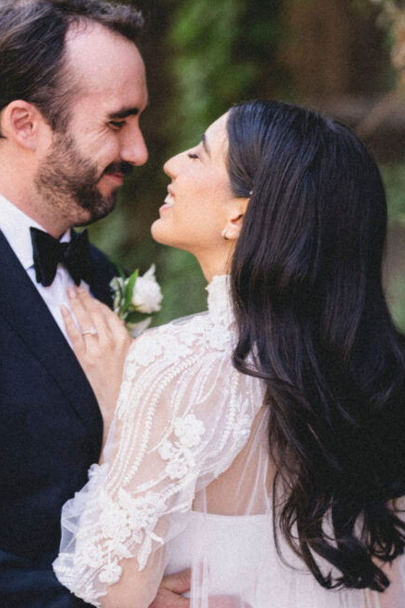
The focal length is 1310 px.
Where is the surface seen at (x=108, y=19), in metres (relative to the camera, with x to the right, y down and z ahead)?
(-0.18, -0.53, 2.53)

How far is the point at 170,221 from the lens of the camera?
7.55 ft

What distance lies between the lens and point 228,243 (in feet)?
7.46

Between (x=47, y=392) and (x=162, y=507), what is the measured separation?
0.36 metres

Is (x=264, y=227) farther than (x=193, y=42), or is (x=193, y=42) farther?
(x=193, y=42)

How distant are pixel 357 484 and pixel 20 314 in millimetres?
670

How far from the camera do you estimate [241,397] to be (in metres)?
2.12

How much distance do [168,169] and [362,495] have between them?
647 millimetres

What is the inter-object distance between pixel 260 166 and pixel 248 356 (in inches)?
12.5

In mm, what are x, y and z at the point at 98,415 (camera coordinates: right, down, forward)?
(-188, 201, 2353)

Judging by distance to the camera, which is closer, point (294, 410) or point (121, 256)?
point (294, 410)

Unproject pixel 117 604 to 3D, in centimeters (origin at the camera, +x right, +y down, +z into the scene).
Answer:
(-14, 50, 213)

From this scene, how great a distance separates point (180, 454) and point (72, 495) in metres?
0.33

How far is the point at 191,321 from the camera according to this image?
87.7 inches

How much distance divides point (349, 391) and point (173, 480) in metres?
0.32

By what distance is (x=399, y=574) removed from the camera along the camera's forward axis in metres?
2.42

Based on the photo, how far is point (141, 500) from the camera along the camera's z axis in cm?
207

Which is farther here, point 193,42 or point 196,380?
point 193,42

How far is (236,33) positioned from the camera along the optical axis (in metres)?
6.48

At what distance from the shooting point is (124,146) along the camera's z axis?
8.19ft

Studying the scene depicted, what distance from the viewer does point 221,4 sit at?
6463mm
